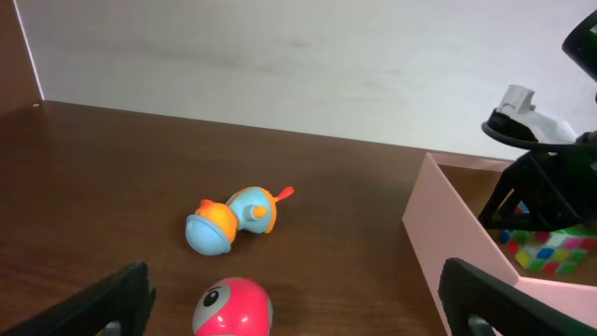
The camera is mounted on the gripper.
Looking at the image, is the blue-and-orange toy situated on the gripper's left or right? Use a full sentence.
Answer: To bring the tool in line with the blue-and-orange toy, nudge it left.
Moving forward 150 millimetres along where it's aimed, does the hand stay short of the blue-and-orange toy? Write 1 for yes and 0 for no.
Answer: 1
